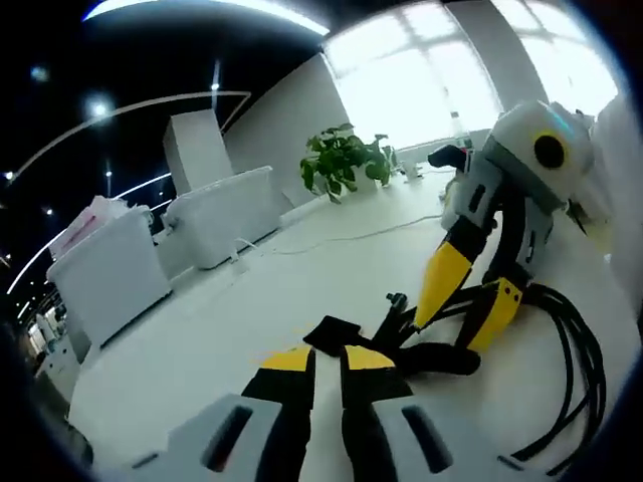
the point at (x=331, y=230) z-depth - 51.0 cm
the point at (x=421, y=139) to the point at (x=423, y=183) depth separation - 127.7 cm
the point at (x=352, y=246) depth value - 35.9 cm
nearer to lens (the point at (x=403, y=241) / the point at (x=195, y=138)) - The point at (x=403, y=241)
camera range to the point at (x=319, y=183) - 91.6 cm
